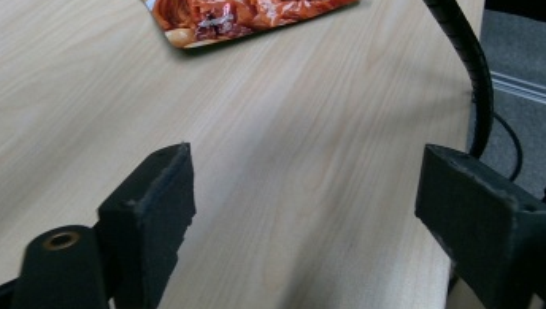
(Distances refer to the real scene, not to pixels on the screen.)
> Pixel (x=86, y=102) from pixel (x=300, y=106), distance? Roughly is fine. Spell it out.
thirteen centimetres
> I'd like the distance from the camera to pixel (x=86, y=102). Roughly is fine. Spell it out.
twenty centimetres
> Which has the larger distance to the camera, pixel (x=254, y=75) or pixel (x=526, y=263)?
pixel (x=254, y=75)
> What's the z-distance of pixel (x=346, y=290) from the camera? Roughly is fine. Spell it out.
fourteen centimetres
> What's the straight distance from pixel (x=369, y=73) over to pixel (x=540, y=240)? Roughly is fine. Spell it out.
seventeen centimetres
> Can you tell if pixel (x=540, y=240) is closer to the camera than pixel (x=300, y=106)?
yes
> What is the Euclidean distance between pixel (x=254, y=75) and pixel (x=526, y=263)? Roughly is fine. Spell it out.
eighteen centimetres
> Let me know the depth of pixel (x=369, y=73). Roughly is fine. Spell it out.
twenty-two centimetres
